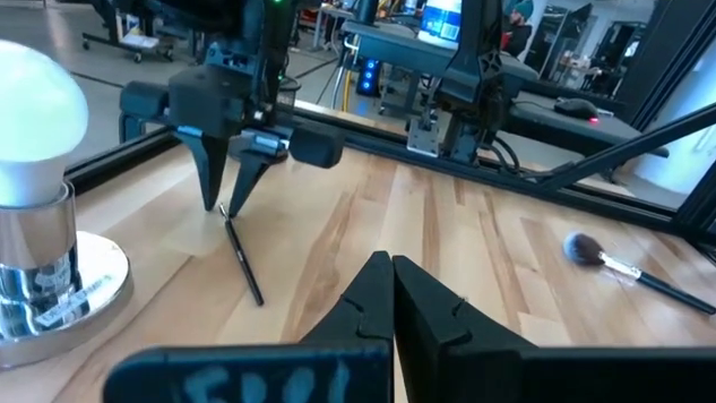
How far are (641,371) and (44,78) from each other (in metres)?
0.24

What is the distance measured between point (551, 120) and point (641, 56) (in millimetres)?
3342

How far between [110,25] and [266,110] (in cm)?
431.5

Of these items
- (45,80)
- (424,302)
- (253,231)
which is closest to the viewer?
(424,302)

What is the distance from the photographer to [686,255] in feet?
1.62

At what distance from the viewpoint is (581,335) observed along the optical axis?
30.6 cm

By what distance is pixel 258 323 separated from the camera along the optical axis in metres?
0.25

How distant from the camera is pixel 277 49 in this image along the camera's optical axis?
30.1cm

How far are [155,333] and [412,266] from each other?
20.2cm

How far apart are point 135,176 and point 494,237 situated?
39.6cm

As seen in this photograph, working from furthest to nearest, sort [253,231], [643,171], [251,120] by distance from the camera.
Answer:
1. [643,171]
2. [253,231]
3. [251,120]

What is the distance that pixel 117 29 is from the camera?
3553 millimetres

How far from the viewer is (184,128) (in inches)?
11.63

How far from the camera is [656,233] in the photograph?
53.4 cm

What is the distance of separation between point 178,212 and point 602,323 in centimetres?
40.1

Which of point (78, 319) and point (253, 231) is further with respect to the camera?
point (253, 231)

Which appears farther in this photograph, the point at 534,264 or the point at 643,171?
the point at 643,171

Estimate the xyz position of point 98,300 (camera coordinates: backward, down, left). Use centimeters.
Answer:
(-22.0, 6.0, 15.7)

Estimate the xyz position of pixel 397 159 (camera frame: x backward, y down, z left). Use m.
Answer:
(-0.564, -0.065, -0.061)

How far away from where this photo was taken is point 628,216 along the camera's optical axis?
54.2 cm

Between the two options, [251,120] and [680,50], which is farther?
[680,50]

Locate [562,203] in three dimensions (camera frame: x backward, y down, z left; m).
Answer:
(-0.547, 0.003, -0.309)

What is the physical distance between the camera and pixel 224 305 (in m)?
0.26
